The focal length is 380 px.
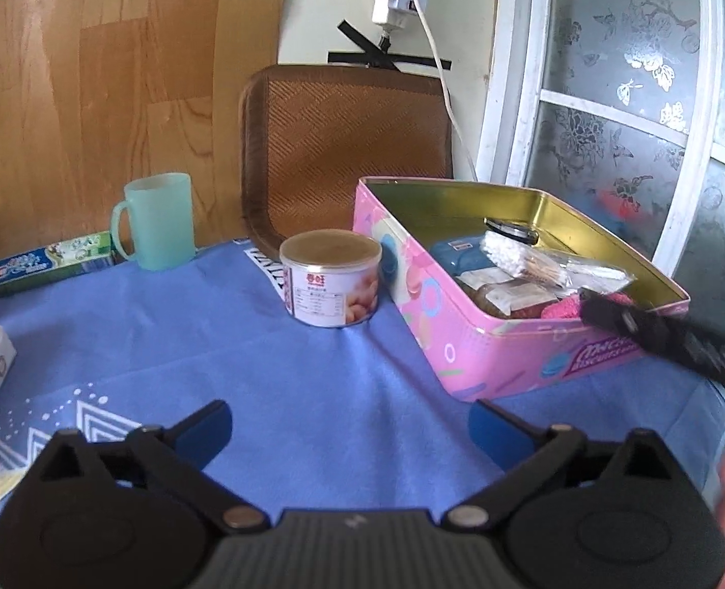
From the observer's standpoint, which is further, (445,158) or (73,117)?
(445,158)

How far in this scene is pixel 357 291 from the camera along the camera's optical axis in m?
0.303

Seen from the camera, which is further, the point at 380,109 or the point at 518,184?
the point at 518,184

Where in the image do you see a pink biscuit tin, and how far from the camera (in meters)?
(494, 358), 0.230 meters

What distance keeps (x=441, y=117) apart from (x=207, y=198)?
0.398 m

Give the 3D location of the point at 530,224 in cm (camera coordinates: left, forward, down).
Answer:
(-26.8, 55.7, -11.3)

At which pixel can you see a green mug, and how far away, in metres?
(158, 220), 0.370 metres

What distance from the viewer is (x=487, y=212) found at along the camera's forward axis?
534 millimetres

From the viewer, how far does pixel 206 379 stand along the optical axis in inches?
9.72

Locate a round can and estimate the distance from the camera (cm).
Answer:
[329,286], 29.2 cm

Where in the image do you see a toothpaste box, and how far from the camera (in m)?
(51, 266), 0.341 m

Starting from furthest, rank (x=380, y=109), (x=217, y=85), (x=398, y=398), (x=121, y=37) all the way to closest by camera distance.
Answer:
(x=380, y=109) → (x=217, y=85) → (x=121, y=37) → (x=398, y=398)

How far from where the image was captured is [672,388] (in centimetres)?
27.4

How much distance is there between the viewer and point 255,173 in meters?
0.480

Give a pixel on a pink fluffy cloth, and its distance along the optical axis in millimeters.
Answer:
(563,309), 281 millimeters

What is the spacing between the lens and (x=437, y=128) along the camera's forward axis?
0.592 m

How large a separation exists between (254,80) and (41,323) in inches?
15.30

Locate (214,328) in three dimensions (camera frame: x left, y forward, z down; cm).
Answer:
(12.4, 30.1, 2.7)

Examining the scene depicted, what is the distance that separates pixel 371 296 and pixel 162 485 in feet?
0.863

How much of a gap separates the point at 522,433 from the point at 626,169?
0.602m

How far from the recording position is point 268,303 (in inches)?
13.25

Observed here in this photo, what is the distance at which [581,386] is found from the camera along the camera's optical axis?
27.2 centimetres
